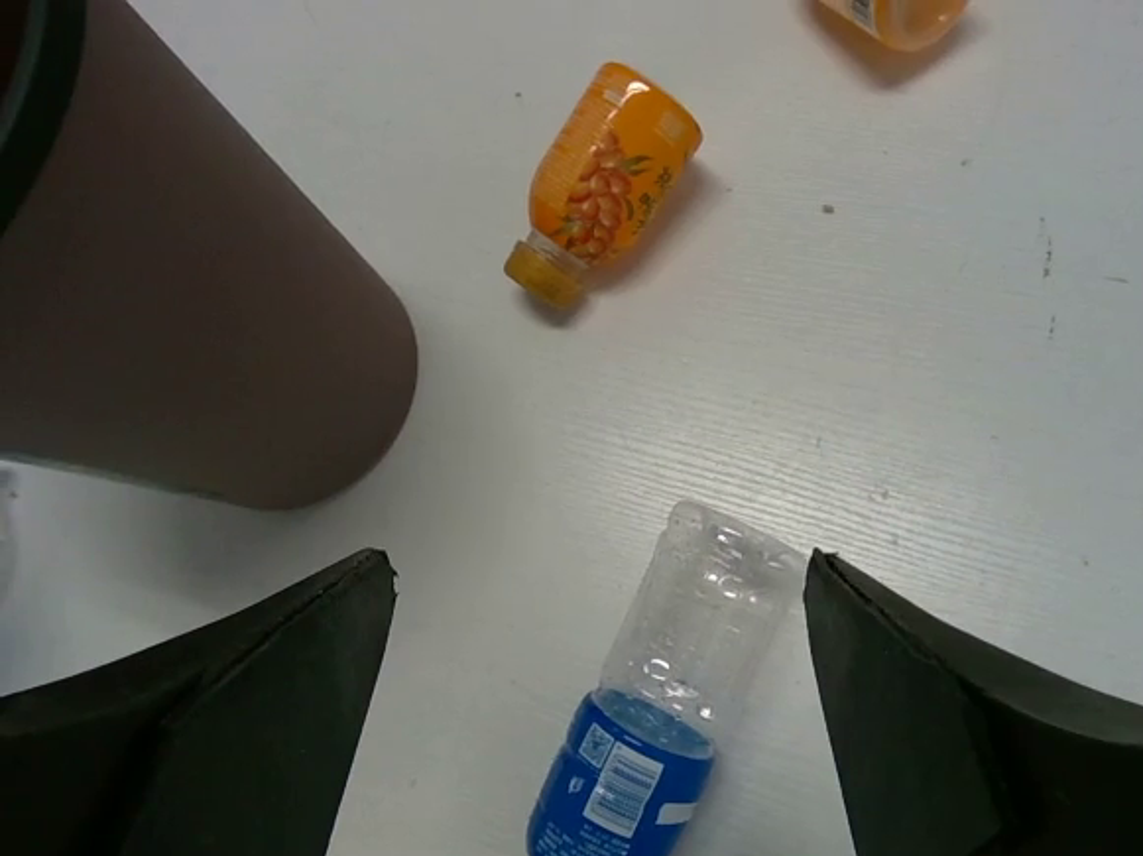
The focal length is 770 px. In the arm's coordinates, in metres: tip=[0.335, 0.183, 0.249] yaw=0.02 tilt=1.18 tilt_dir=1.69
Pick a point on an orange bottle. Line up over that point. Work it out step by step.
Orange bottle: pixel (626, 142)
Where the gripper would land: (730, 652)
Error right in the picture ≈ -0.035 m
Error up in the picture ≈ 0.237 m
Picture right, in the arm's axes = (cos(yaw), sin(yaw)) = (cos(0.02), sin(0.02)) = (1.000, 0.020)
Picture up, in the arm's axes = (-sin(yaw), cos(yaw)) = (-0.020, 1.000)
Move = error right · picture right + error up · picture up = -0.035 · (1.000, 0.020) + 0.237 · (-0.020, 1.000) = (-0.040, 0.236) m
New position = tip + move = (0.335, 0.183) + (-0.040, 0.236) = (0.295, 0.419) m
Distance to move = √((-0.040)² + 0.236²) = 0.239 m
Lined up to begin with (within 0.02 m)? 0.239 ≥ 0.02, so no
